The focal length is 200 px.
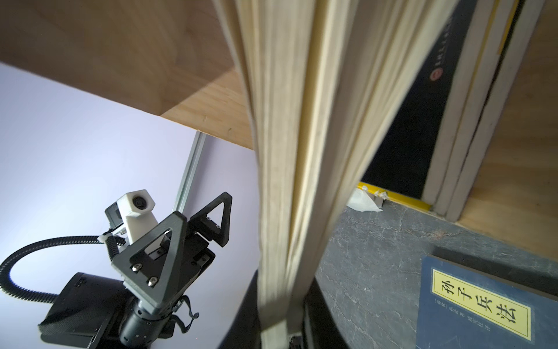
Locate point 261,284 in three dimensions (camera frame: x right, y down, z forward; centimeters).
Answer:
(-0.7, 3.5, 6.4)

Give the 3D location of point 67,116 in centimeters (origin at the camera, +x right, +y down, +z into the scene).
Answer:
(-53.1, -12.0, 48.3)

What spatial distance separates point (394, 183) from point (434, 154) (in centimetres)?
2.5

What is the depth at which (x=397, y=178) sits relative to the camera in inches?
4.67

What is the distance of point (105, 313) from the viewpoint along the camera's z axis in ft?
0.77

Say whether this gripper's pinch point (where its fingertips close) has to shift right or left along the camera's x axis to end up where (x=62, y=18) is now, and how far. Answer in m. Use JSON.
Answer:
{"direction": "left", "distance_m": 0.131}

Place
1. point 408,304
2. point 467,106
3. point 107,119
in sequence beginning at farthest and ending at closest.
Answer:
1. point 107,119
2. point 408,304
3. point 467,106

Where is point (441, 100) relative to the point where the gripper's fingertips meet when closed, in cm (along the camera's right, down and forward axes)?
(8.8, -8.5, 1.2)

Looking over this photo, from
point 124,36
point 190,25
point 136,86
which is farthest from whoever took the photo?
point 190,25

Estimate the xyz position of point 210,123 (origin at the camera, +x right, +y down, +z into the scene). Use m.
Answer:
(-0.092, -0.054, 0.253)

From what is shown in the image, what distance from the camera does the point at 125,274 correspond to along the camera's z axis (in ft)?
0.61

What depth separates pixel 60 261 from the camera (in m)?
0.51

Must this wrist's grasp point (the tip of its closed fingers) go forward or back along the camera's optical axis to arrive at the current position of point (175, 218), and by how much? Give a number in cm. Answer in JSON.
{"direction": "forward", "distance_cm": 9.9}

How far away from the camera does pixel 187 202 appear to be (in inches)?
23.37

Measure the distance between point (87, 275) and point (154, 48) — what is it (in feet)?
0.89

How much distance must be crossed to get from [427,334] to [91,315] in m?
0.44

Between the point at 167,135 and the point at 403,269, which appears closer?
the point at 403,269

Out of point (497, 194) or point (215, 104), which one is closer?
point (497, 194)

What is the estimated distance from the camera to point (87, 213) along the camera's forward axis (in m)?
0.52

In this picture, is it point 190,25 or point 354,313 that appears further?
point 354,313

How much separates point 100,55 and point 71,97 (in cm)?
52.3

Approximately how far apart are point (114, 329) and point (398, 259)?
0.43 meters

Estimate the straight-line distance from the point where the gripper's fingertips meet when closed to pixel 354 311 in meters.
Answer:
0.41

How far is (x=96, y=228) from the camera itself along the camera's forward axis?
1.724ft

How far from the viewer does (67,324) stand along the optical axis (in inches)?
8.61

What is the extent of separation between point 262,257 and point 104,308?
299 mm

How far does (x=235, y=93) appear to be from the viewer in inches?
10.25
